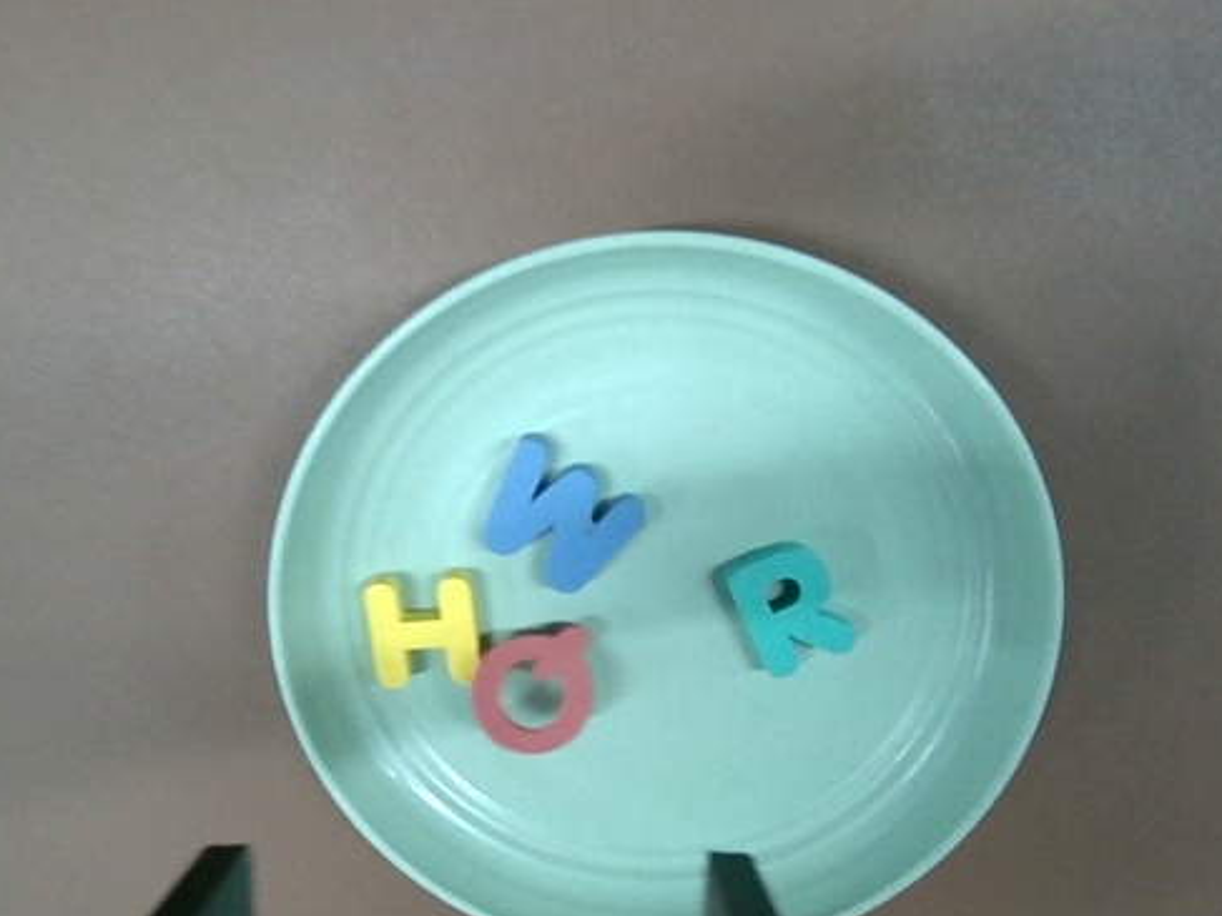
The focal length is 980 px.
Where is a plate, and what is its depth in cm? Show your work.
Pixel: (751, 402)
Opposite edges: (279, 675), (1053, 513)
Size in pixels = √((1053 − 279)² + (675 − 513)²) = 791 px
Physical size ≈ 20.0 cm
Depth = focal length × physical size ÷ size in pixels = 980 × 20.0 ÷ 791 = 24.8 cm
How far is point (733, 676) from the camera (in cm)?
27.2
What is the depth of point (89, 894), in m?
0.325
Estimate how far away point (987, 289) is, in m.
0.241
